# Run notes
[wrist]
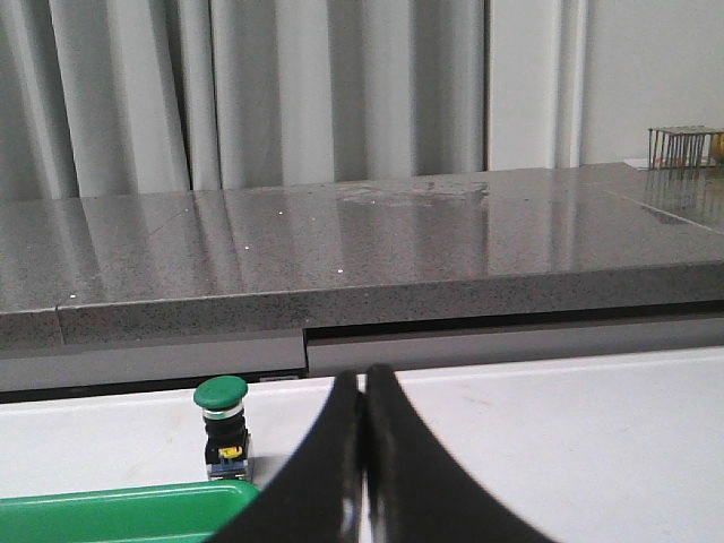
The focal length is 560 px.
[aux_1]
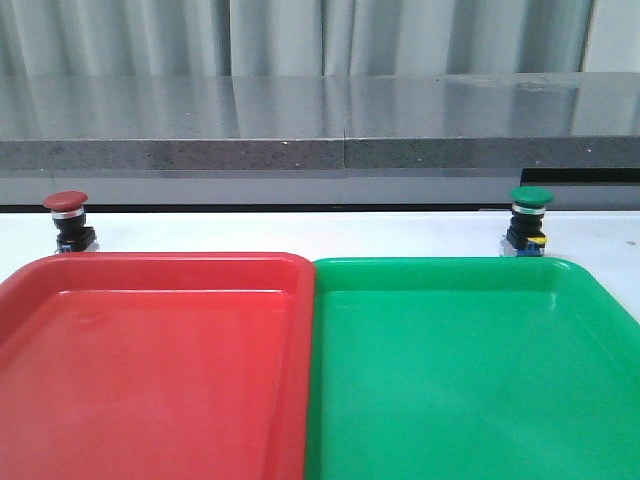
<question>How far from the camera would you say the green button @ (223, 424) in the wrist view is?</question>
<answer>approx. 15.7 inches</answer>
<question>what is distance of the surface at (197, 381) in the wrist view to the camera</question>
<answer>approx. 22.3 inches</answer>
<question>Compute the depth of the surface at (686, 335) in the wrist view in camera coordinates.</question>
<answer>approx. 22.4 inches</answer>
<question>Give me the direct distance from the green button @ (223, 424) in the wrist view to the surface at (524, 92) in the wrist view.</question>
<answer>approx. 35.6 inches</answer>
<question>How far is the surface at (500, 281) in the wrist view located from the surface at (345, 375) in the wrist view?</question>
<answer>approx. 17.4 inches</answer>
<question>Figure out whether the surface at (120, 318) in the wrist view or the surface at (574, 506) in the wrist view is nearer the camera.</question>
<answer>the surface at (574, 506) in the wrist view</answer>
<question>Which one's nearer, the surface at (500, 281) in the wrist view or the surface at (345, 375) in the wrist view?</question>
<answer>the surface at (345, 375) in the wrist view</answer>
